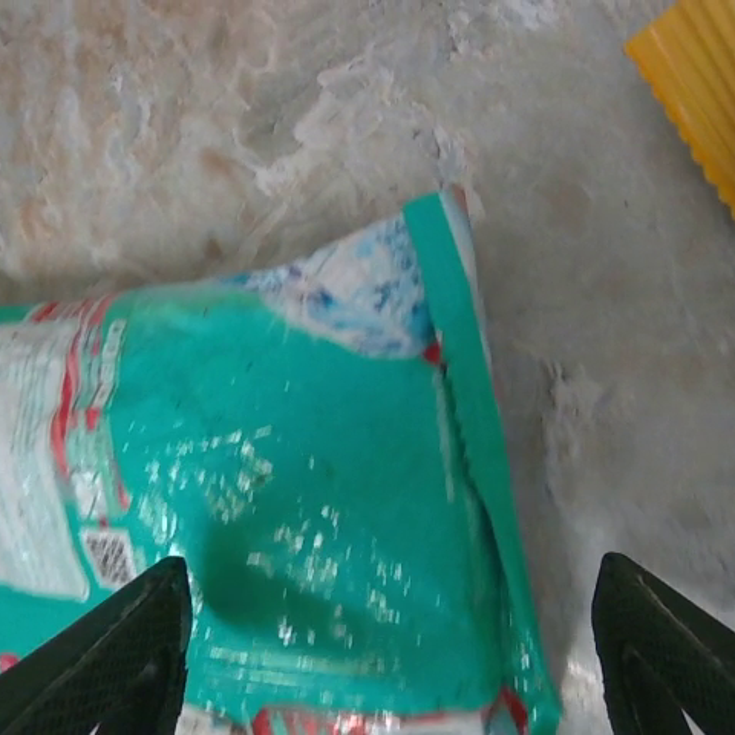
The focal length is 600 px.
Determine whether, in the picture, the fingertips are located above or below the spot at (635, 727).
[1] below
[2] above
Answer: 2
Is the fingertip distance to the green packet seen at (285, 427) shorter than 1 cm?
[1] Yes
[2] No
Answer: 2
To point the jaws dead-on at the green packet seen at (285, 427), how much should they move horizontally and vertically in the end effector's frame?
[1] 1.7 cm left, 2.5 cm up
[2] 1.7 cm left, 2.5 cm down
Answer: 1
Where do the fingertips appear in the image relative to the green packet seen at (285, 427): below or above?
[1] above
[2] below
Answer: 2
